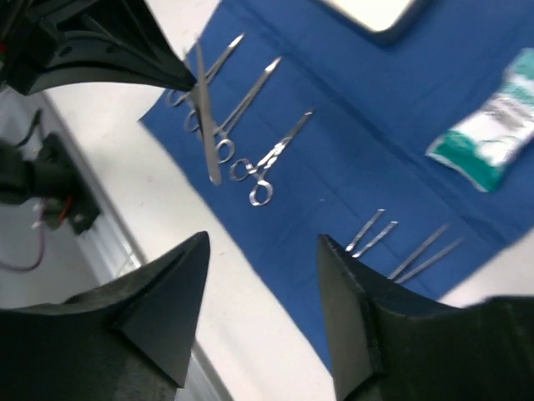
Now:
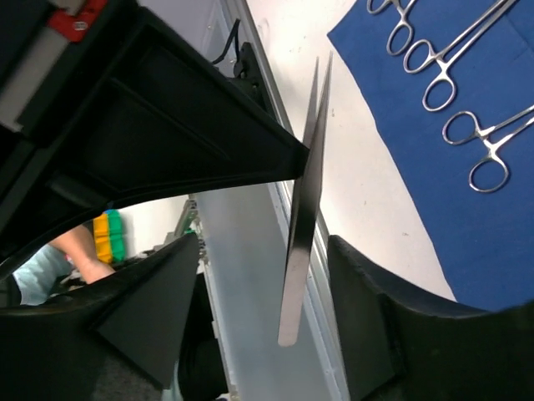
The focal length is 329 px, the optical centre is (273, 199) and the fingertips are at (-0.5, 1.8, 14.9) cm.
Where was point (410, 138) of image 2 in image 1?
[213, 183]
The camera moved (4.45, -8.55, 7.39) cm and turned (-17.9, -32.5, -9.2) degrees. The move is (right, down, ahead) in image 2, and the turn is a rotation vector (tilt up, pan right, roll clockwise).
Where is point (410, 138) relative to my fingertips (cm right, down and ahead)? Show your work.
Same point in image 1: (213, 183)
Lens distortion: small
Corrected for the turn = (213, 183) rotated by (17.9, 32.5, 9.2) degrees = (424, 73)
Disparity in y = 73 - 138 = -65 px
Pixels from centre = 73 - 199 = -126 px
Depth = (focal length · move down - pixels from centre · move ahead) / disparity = (329 · (-8.55) - (-126) · 7.39) / (-65) = (-2812.95 - (-931.14)) / (-65) = -1881.81 / (-65) = 29.0 cm
Right of the camera ≈ 12.2 cm
Down from the camera ≈ -5.4 cm
Offset = (right, down, depth) - fingertips = (12.2, -5.4, 29.0) - (-0.5, 1.8, 14.9) = (12.7, -7.2, 14.1) cm
If I closed now, would that point be between the fingertips? no
